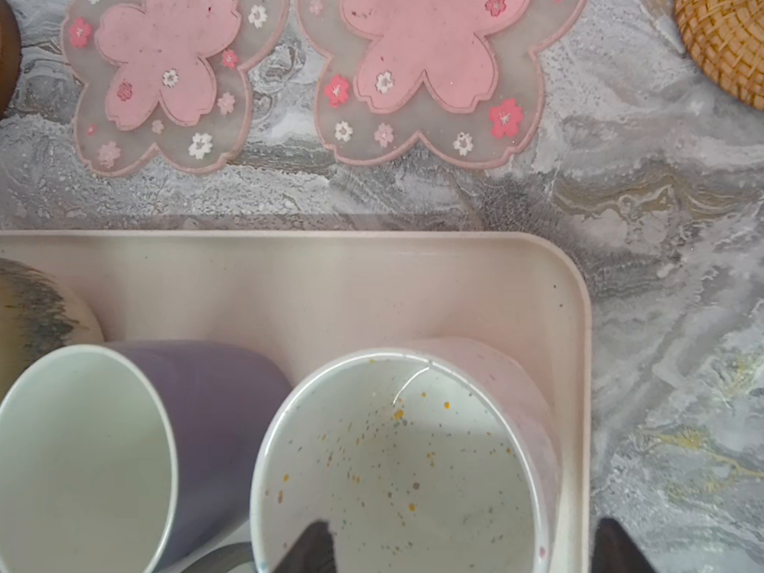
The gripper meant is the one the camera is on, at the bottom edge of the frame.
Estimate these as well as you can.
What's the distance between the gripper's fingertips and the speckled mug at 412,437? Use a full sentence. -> The speckled mug at 412,437 lies roughly 5.7 inches from the fingertips.
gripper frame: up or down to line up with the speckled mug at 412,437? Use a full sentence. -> For pointing at the speckled mug at 412,437, the required vertical shift in the gripper frame is down.
